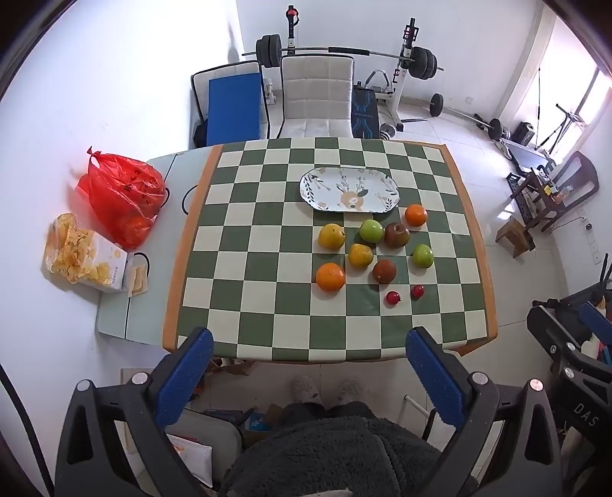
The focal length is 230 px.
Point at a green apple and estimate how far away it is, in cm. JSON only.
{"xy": [370, 232], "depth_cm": 53.0}
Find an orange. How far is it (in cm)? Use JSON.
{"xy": [330, 278], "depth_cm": 49.2}
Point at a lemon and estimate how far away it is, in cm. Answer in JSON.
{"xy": [330, 235], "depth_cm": 51.7}
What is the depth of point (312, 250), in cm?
56.3
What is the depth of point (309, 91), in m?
1.063
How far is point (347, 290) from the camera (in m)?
0.523
